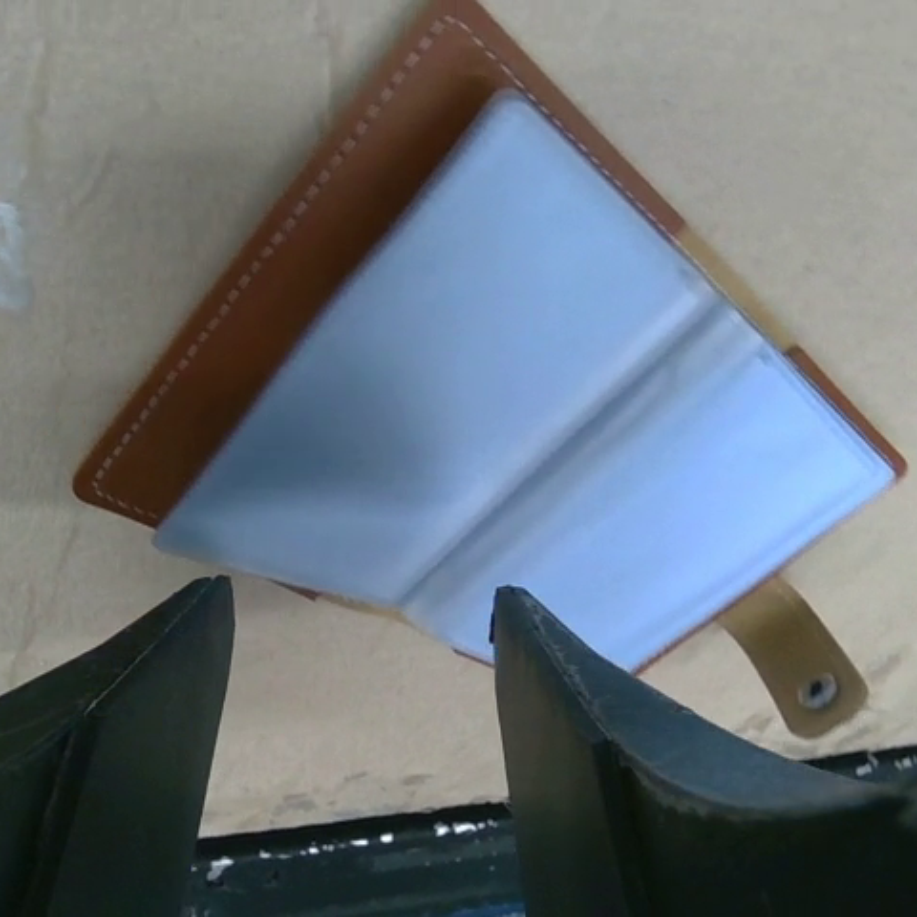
What's the sideways correction so the jaws line up with the card holder at pixel (x=455, y=62)? -> right 15 mm
What's the depth of the card holder at pixel (x=455, y=62) in this frame? -> 118 mm
